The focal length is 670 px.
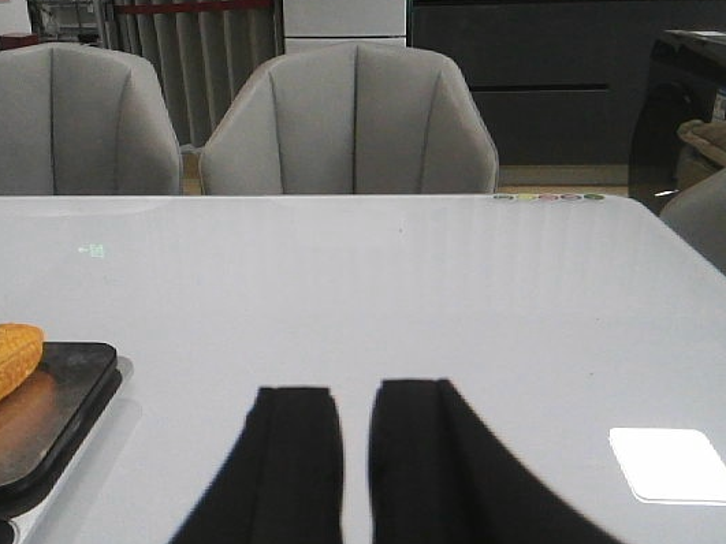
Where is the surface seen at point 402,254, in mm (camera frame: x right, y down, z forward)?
(41, -18, 694)

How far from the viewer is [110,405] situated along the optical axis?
45.0 cm

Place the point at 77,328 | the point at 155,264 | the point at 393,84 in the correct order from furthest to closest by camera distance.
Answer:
the point at 393,84 → the point at 155,264 → the point at 77,328

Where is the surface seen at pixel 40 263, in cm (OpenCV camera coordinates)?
(-33.1, -0.9, 68.4)

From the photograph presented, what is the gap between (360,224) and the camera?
0.77 meters

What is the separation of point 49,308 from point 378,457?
562mm

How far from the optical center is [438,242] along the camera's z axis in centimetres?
72.4

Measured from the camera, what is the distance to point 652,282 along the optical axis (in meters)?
0.63

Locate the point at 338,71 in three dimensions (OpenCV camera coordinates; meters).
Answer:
(-0.042, -0.343, 1.143)

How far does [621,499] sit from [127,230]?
59.2 cm

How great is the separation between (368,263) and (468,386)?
0.23 metres

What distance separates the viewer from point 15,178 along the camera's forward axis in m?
1.15

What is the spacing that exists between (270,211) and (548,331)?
0.40 metres

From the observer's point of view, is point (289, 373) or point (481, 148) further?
point (481, 148)

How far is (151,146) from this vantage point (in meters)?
1.07

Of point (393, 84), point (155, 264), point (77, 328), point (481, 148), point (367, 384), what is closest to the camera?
point (367, 384)

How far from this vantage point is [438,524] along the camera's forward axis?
8.9cm

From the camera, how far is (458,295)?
0.61m

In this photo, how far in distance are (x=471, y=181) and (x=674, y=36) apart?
1273 millimetres

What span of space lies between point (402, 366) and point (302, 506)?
0.42 metres

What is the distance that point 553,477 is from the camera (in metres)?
0.39

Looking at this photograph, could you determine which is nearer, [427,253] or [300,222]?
[427,253]

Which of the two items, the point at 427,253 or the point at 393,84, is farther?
the point at 393,84
